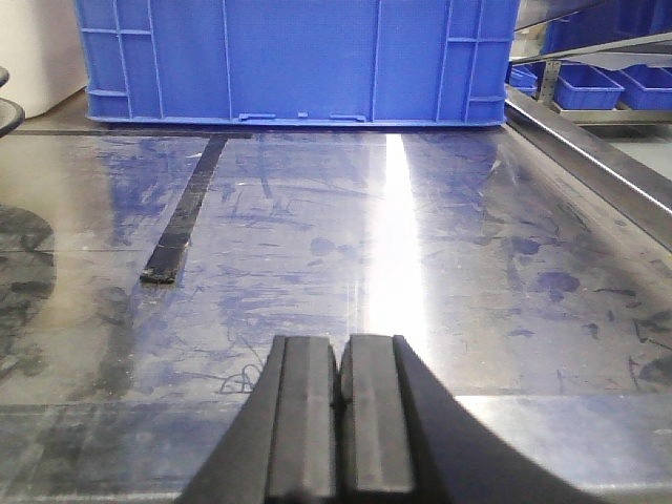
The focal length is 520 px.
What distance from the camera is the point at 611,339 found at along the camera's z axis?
0.24 metres

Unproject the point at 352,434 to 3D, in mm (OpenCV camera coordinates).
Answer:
(3, 31, 83)

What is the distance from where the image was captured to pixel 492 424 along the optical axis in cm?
17.7

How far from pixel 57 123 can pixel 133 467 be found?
17.18 inches

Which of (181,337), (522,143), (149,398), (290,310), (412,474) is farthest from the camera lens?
(522,143)

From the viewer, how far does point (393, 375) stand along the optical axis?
101 millimetres

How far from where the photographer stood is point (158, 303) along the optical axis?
0.830ft

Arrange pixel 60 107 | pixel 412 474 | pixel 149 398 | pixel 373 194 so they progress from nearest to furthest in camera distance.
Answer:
pixel 412 474 → pixel 149 398 → pixel 373 194 → pixel 60 107

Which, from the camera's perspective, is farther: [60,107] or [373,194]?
[60,107]

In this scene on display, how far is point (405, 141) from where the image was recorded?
48.8cm

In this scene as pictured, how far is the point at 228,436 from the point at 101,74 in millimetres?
481

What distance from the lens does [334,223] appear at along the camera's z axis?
33.6 cm

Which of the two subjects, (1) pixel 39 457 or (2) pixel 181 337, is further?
(2) pixel 181 337

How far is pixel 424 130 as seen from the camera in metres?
0.52

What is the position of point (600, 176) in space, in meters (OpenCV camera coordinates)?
(0.199, -0.045, 0.392)

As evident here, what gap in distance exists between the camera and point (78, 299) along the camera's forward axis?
25.4cm

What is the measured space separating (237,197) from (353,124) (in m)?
0.19

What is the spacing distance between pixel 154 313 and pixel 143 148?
24.3cm

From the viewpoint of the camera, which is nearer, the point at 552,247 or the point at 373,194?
the point at 552,247

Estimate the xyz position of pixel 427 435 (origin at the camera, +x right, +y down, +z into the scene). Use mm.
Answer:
(14, 29, 77)

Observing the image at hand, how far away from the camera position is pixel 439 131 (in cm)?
51.7

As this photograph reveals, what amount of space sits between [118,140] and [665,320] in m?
0.43

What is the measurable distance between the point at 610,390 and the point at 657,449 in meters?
0.04
